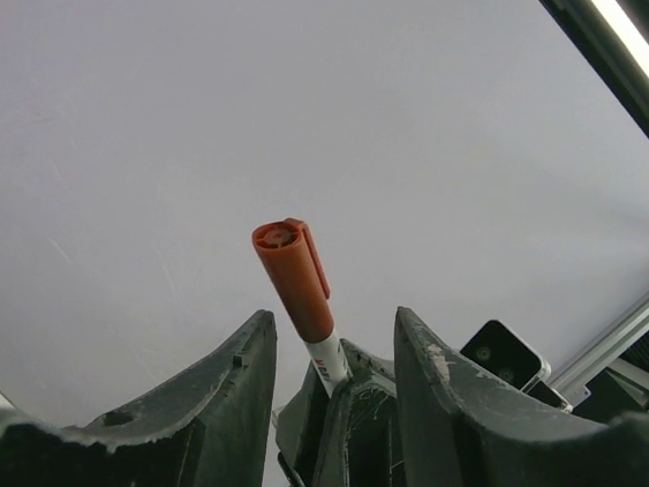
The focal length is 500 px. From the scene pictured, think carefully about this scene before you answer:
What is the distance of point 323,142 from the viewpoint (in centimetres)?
72.2

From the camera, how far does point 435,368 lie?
3.76 inches

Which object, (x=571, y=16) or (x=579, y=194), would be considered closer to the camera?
(x=579, y=194)

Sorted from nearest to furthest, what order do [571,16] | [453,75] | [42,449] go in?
[42,449] < [453,75] < [571,16]

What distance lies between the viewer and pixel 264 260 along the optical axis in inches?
4.39

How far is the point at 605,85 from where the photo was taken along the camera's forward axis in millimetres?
717

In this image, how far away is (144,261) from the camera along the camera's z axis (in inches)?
28.90

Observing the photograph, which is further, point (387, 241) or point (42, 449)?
point (387, 241)

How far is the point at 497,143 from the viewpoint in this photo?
0.722 meters

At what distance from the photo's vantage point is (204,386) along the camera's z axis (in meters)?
0.089

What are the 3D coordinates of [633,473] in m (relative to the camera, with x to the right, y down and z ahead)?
(0.021, 0.015, 0.032)

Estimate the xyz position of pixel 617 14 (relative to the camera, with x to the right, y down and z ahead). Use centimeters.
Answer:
(126.1, -98.6, 211.6)

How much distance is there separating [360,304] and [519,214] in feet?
0.889

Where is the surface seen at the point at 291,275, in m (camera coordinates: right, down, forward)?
(-0.008, 0.007, 0.115)

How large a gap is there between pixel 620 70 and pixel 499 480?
110.00 inches

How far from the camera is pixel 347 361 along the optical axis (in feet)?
0.548

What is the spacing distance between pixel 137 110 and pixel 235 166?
0.159m

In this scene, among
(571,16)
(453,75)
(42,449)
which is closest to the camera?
(42,449)

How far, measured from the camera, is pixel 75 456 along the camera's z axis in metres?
0.040

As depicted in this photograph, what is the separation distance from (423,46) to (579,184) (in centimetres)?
30.5

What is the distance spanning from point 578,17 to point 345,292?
2254mm

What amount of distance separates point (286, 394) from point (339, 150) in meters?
0.372

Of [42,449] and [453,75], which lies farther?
[453,75]
